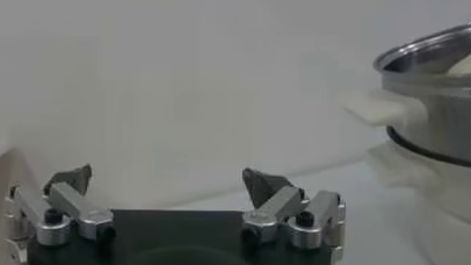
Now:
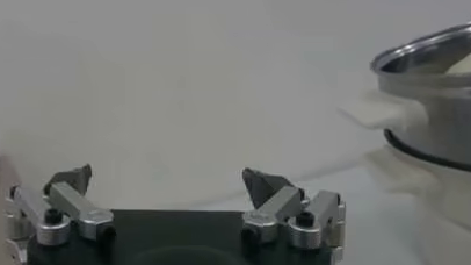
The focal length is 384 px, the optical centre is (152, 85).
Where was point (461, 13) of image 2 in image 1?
[465, 12]
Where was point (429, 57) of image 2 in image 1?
[433, 56]
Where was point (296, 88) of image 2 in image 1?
[302, 85]
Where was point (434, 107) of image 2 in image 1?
[434, 105]
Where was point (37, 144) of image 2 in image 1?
[48, 137]
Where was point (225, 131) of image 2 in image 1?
[232, 126]
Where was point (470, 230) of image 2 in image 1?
[467, 222]
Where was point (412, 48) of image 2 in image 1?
[415, 47]
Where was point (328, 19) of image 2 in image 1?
[335, 17]
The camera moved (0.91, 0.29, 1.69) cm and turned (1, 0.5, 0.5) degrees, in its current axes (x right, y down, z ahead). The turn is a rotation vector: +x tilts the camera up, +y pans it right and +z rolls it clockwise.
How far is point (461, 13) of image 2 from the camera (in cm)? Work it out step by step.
In image 1: (465, 12)
Lens distortion: too large to triangulate
Depth by eye ≈ 61.0 cm
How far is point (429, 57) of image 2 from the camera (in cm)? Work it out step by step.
In image 1: (433, 56)
Lens distortion: small
Corrected for the turn = (433, 56) rotated by (-1, -0.5, -0.5) degrees = (427, 60)
Shift in y = 60 - 57 = 3 px, too small to triangulate
Depth by eye ≈ 41.3 cm
